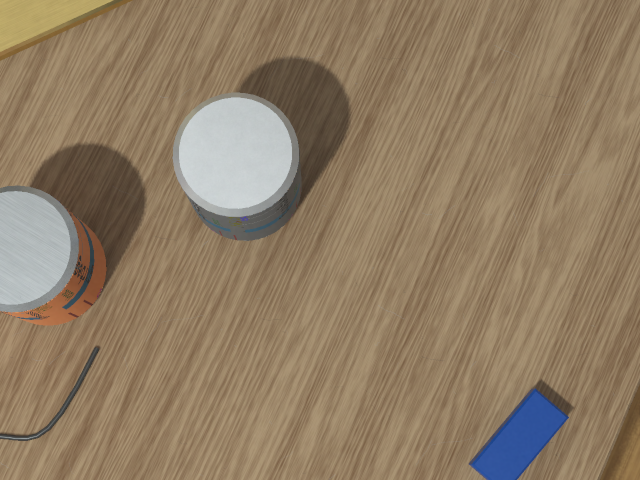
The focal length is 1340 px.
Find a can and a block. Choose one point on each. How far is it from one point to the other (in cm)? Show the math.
Can: at (239, 165), depth ≈ 77.9 cm
Block: at (519, 438), depth ≈ 84.7 cm
Offset in the image plane ≈ 24.1 cm
Depth offset = 84.7 − 77.9 = 6.8 cm
Distance = √(offset in the image plane² + depth offset²) = √(24.1² + 6.8²) = 25.0 cm
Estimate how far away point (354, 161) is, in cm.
89.2
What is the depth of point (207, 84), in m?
0.899
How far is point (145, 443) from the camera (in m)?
0.866
